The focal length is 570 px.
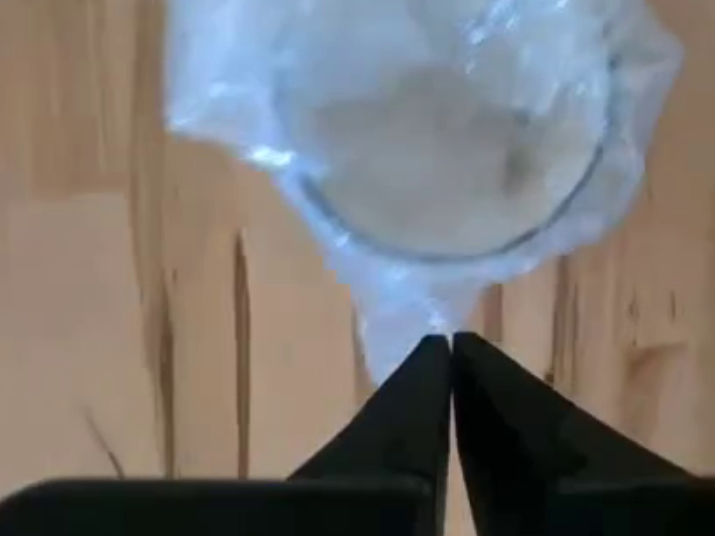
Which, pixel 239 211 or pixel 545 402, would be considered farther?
pixel 239 211

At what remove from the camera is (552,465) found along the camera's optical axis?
59 millimetres

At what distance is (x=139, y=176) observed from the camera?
0.726 ft

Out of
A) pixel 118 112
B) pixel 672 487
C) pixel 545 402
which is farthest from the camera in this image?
pixel 118 112

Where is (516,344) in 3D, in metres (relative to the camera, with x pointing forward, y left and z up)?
(0.250, -0.071, -0.034)

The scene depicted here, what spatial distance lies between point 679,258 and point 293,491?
0.26 m

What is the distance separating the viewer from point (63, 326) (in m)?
0.23

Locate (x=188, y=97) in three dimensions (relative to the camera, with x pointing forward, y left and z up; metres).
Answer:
(0.202, 0.058, 0.059)

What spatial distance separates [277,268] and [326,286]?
0.02m

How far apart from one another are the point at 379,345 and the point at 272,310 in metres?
0.05

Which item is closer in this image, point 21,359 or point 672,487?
point 672,487

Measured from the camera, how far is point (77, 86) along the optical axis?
21.2 centimetres

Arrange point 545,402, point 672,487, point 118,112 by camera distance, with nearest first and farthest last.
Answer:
1. point 672,487
2. point 545,402
3. point 118,112

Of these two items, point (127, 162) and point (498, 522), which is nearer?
point (498, 522)

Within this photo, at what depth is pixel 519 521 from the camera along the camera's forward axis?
0.07m

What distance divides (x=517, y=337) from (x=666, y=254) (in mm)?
78

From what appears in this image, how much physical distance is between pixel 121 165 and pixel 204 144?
3.5 cm

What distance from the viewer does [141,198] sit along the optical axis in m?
0.22

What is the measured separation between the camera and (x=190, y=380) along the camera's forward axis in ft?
0.79

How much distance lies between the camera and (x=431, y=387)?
78mm

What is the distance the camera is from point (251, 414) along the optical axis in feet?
0.81

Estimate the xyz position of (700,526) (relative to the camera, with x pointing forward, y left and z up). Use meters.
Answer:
(0.034, -0.021, -0.016)
